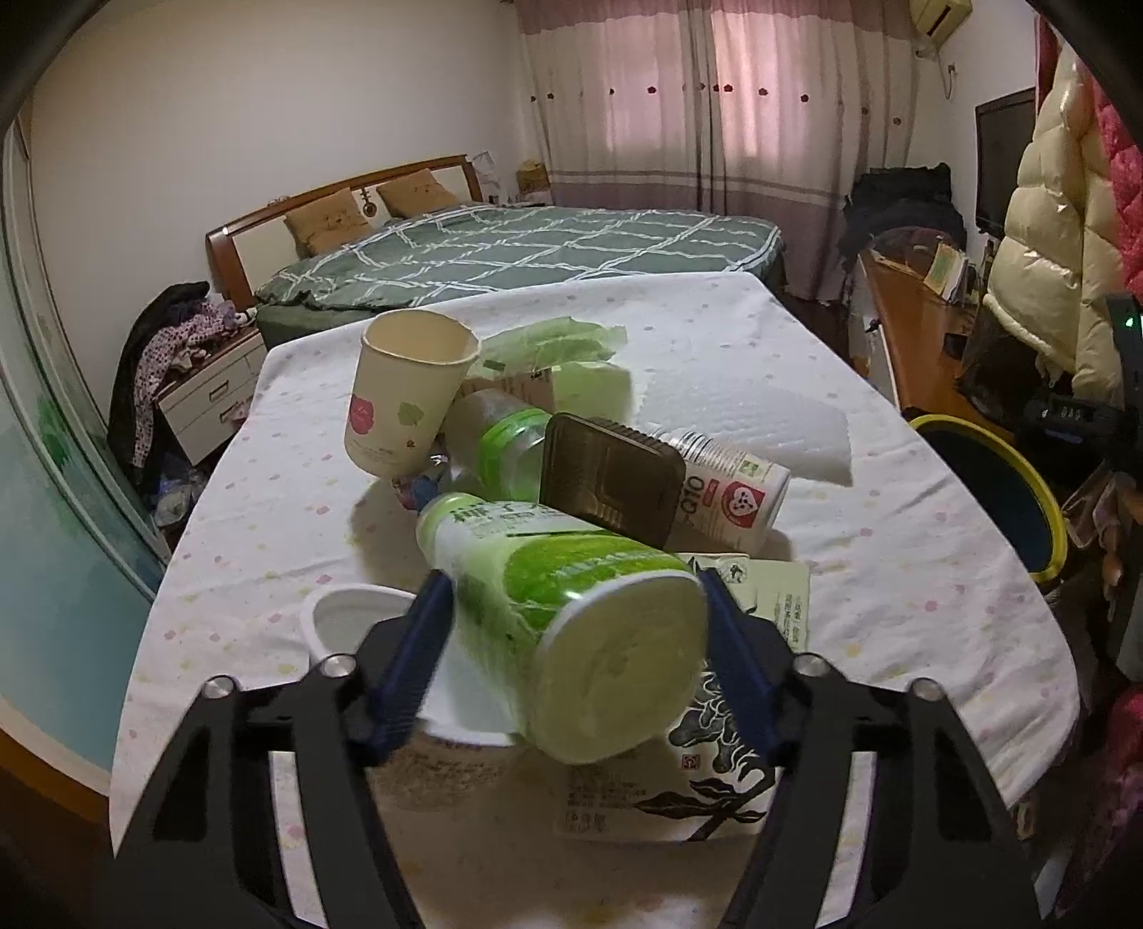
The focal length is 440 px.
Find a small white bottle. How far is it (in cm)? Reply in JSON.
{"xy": [736, 492], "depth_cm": 19.4}
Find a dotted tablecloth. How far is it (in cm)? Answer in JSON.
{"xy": [857, 572], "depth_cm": 19.7}
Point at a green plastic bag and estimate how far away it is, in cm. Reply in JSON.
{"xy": [558, 339], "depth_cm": 26.7}
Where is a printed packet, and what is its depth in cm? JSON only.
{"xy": [714, 771], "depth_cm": 11.4}
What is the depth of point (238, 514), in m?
0.27
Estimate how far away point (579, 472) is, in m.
0.21
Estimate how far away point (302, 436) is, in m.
0.34
